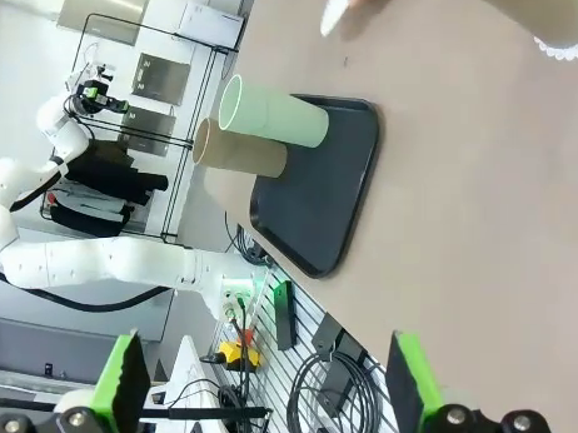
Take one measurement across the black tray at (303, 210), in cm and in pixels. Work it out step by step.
True size ~ 26.5 cm
Edges: (288, 258), (338, 98)
Apparent size = sqrt((338 - 288)**2 + (258 - 98)**2) = 168 px
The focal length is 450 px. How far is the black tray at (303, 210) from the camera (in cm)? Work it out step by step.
Distance from the camera = focal length * true size / apparent size = 450 * 26.5 / 168 = 71.0 cm
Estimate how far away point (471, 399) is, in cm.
35.8
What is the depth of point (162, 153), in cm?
459.0
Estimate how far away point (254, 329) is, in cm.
112.9
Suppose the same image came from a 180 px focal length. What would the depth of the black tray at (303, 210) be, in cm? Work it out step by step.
Distance from the camera = focal length * true size / apparent size = 180 * 26.5 / 168 = 28.4 cm
